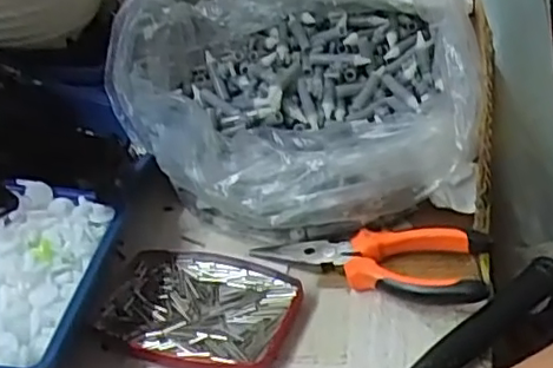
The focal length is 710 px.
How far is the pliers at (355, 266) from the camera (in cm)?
45.1
